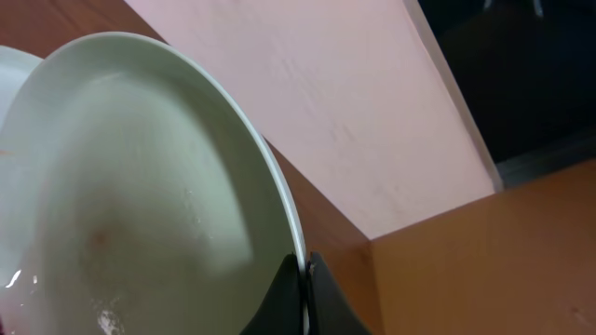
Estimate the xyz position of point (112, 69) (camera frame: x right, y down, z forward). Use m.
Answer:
(-0.071, -0.037, 0.115)

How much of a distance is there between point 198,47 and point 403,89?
0.385 meters

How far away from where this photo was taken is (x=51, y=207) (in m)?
0.139

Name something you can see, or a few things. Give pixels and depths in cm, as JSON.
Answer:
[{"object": "mint plate", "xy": [141, 187], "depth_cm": 12.1}]

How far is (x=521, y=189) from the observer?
2.261 ft

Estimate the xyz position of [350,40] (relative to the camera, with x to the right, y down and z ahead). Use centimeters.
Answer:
(9.5, -21.7, 52.0)

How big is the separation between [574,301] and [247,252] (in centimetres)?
66.6

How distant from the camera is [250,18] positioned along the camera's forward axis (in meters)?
0.496

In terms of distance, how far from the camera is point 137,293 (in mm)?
131

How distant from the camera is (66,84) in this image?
12.3 centimetres

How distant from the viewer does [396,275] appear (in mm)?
739

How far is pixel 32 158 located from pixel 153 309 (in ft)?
0.290

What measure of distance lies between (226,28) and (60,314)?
0.474 m

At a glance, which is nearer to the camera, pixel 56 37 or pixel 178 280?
pixel 178 280

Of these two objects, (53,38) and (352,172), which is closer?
(53,38)

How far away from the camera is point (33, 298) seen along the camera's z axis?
15.0cm

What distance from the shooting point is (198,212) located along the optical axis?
114 mm
